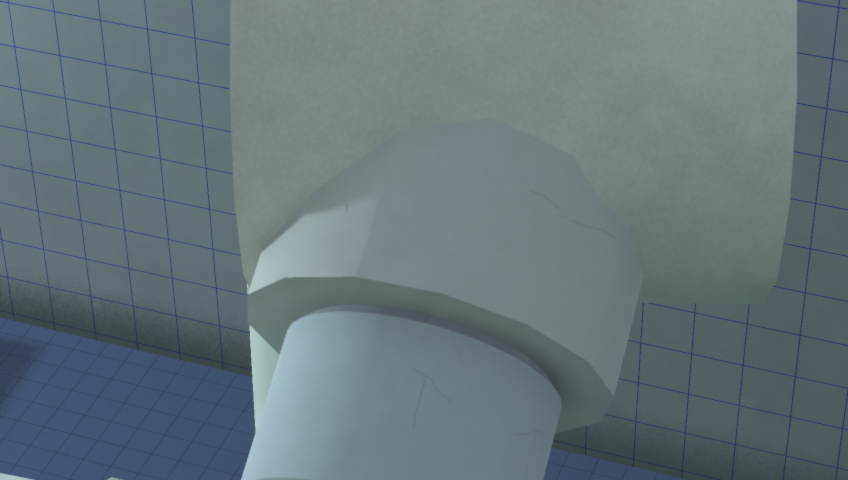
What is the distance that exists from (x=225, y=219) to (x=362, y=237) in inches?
36.33

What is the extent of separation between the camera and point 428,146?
1.410ft

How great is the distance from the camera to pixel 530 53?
429mm

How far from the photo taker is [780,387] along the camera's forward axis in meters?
1.263

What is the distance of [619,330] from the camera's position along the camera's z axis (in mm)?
443

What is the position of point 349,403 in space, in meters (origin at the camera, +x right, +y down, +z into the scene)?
(-0.014, 0.031, 0.420)

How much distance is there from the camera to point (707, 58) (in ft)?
1.403

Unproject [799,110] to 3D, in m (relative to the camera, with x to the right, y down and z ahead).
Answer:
(0.197, -0.068, 1.152)

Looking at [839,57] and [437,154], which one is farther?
[839,57]

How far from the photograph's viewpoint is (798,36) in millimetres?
1127

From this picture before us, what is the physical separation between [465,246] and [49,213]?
1.001 meters

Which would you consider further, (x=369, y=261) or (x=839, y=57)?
(x=839, y=57)

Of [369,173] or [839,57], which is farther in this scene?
[839,57]

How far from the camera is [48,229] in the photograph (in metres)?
1.399

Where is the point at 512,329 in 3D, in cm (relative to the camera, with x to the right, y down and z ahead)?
(1.7, 1.7, 42.4)

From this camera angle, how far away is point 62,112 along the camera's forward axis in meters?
1.337

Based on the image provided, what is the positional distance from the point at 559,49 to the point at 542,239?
0.123ft

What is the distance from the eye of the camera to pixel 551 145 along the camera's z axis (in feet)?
1.418

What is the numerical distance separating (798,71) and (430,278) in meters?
0.752

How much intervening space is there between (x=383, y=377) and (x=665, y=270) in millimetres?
69
